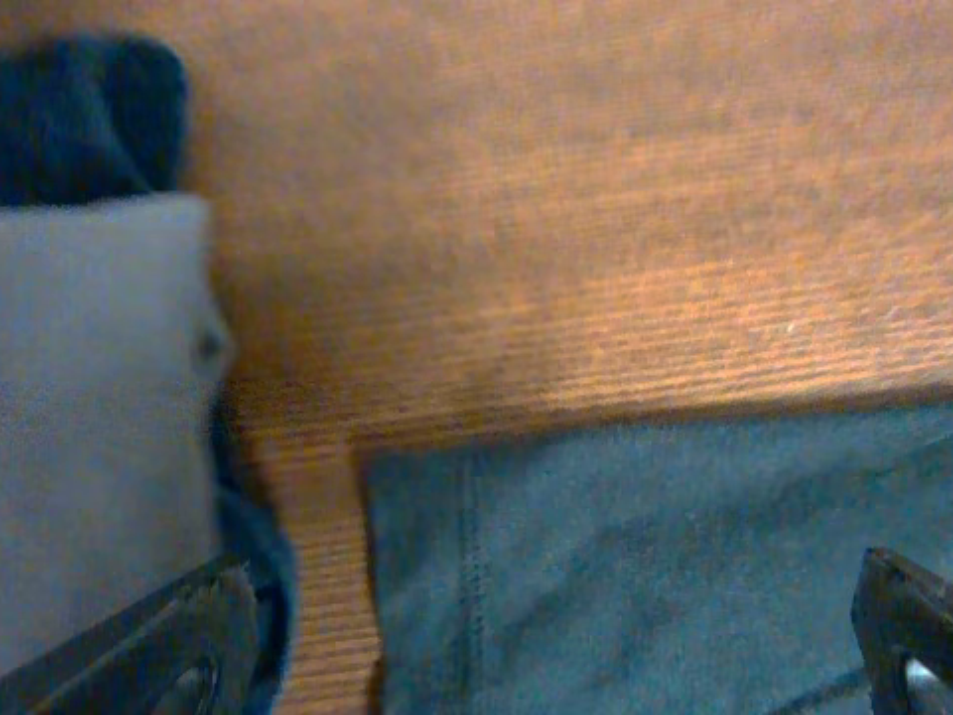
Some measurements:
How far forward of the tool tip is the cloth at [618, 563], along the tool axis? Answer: 4.4 centimeters
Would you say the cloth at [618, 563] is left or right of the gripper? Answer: Right
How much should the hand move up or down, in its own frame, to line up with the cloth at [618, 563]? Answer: Down: 3.8 centimeters
